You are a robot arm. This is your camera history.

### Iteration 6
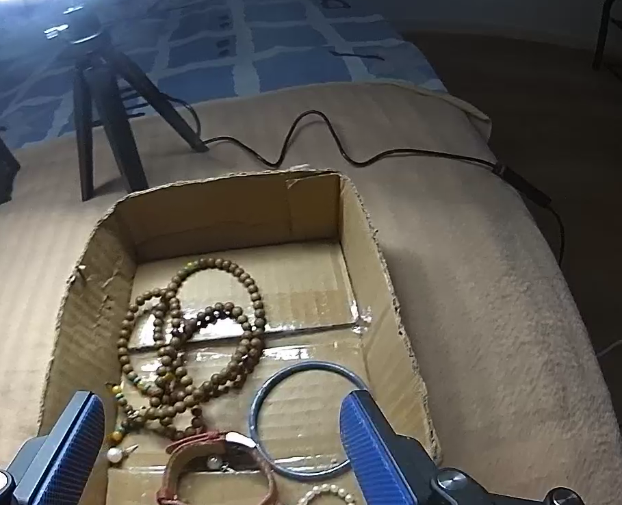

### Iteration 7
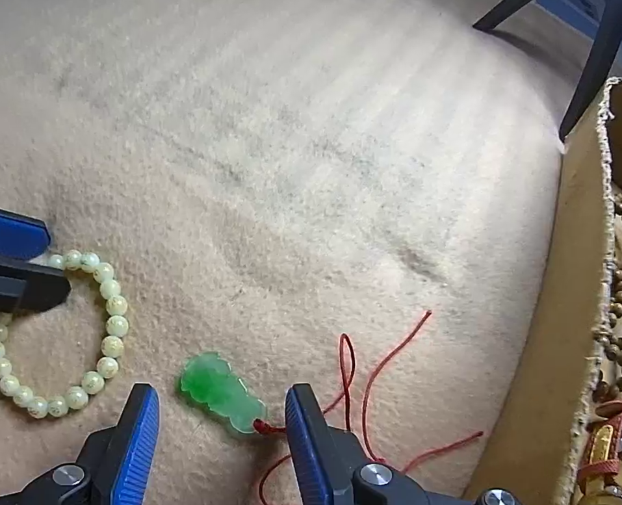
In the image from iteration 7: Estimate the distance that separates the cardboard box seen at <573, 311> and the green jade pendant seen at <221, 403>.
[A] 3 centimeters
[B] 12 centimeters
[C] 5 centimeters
B
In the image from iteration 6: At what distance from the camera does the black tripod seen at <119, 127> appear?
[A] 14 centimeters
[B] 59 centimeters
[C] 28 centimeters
C
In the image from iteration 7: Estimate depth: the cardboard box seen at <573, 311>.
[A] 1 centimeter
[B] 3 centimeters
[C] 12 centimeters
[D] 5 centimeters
C
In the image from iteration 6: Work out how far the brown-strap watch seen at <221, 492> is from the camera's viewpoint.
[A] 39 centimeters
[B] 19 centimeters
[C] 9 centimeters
B
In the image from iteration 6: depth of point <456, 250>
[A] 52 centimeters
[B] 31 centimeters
B
